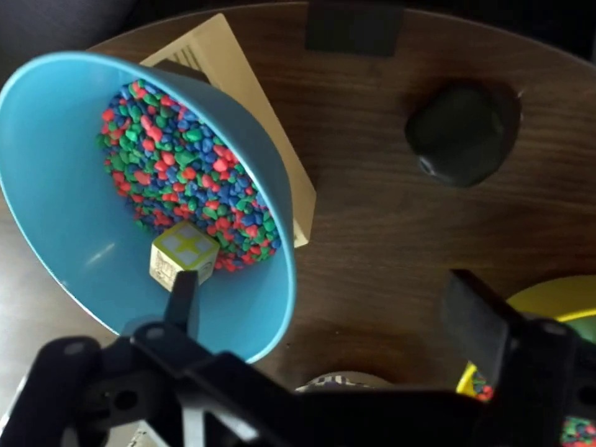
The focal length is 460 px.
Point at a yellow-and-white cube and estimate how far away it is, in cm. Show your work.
Location: (188, 245)
Edges: (158, 282), (206, 234)
Size in the image = sqrt((206 - 158)**2 + (282 - 234)**2) = 68 px
True size ~ 4.0 cm
Depth = focal length * true size / size in the image = 460 * 4.0 / 68 = 27.1 cm
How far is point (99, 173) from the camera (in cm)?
27.8
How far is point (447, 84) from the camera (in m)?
0.261
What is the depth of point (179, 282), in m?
0.146
